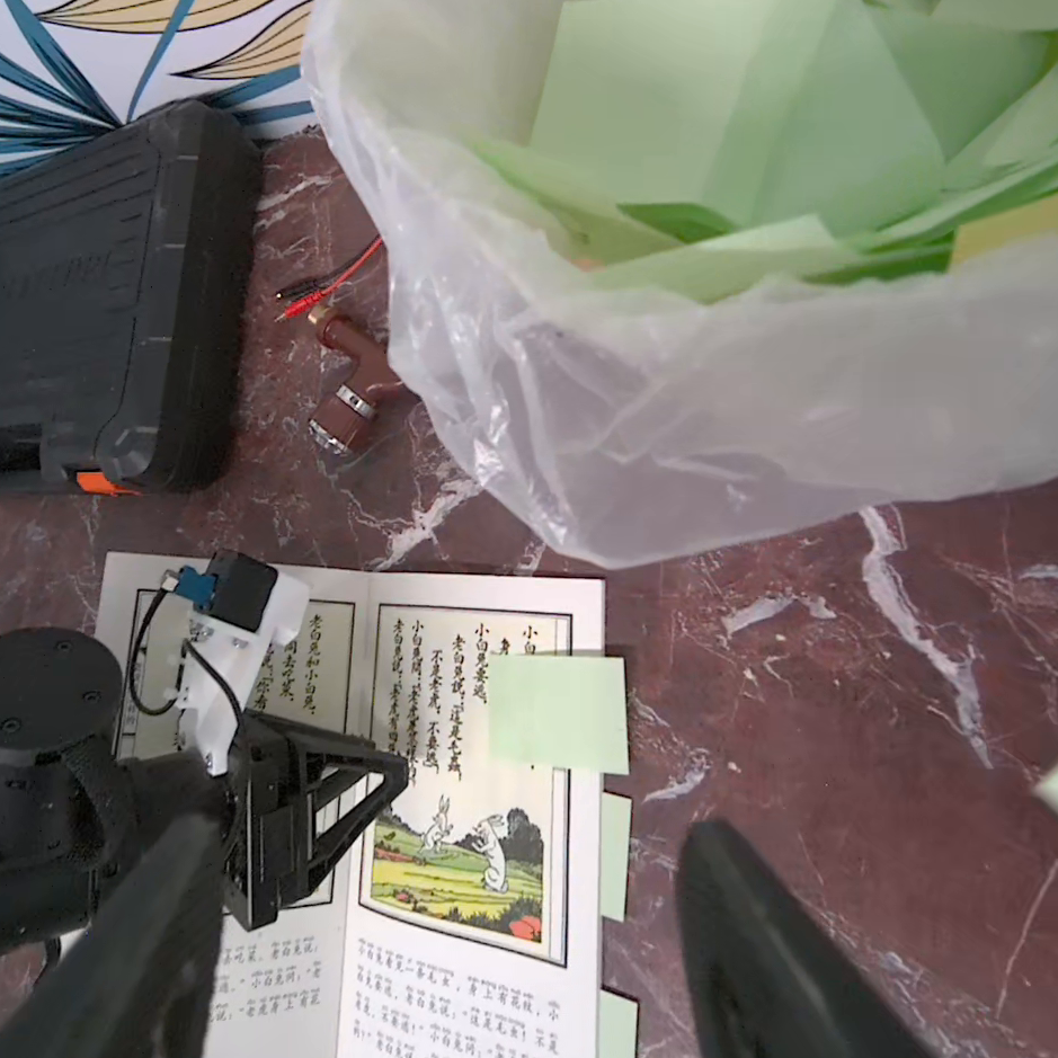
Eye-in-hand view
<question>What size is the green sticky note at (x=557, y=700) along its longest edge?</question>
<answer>3.0 inches</answer>
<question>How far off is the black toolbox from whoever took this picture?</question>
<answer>22.5 inches</answer>
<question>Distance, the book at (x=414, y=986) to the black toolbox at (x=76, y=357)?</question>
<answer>17.8 inches</answer>
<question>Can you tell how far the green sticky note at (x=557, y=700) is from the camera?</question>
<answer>16.0 inches</answer>
